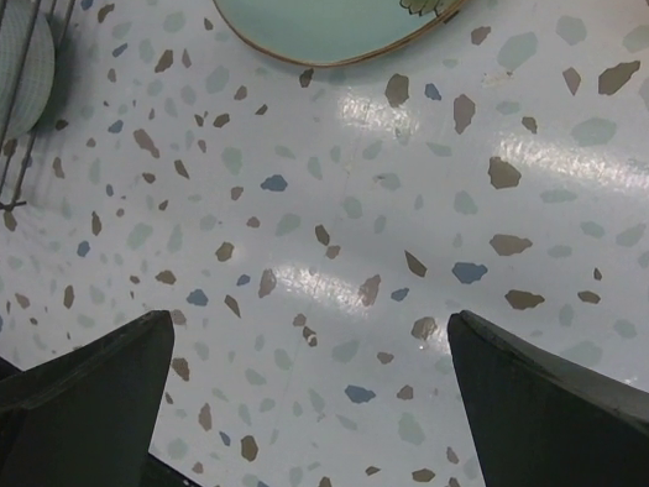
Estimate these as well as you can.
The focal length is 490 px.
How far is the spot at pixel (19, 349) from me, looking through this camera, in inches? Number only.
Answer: 17.1
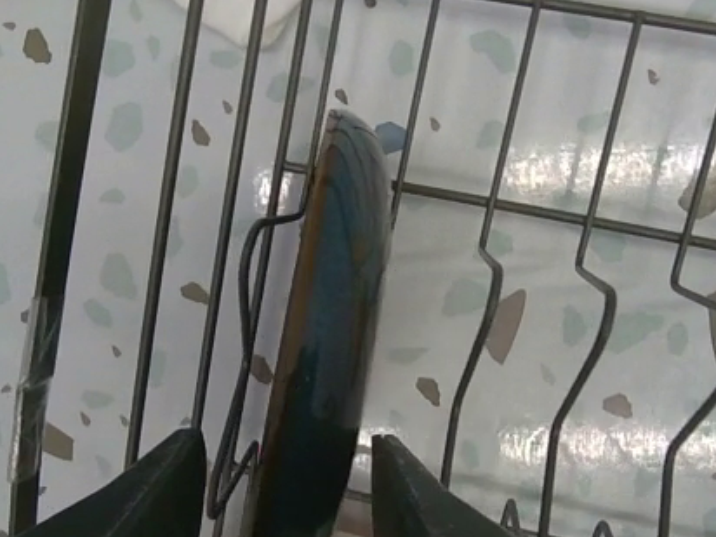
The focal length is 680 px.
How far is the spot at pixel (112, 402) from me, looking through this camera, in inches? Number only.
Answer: 10.6
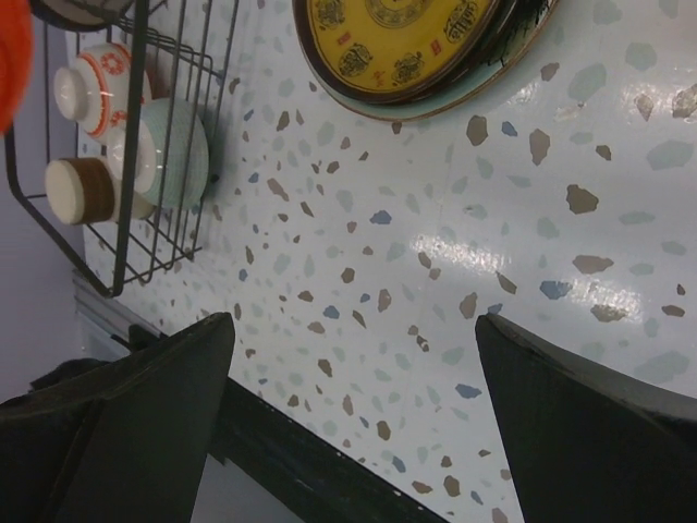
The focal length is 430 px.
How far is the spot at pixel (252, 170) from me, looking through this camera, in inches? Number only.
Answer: 16.2
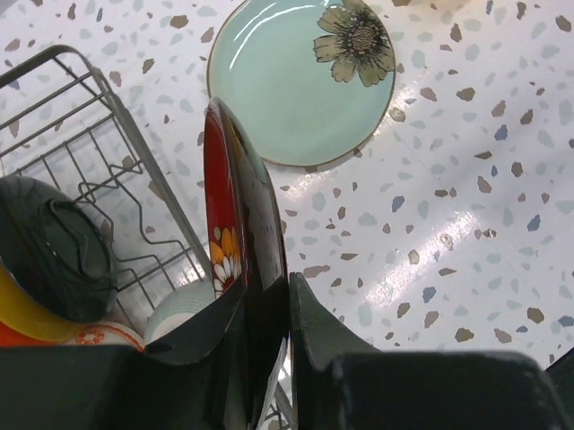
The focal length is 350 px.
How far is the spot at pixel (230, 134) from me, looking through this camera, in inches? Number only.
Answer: 5.0
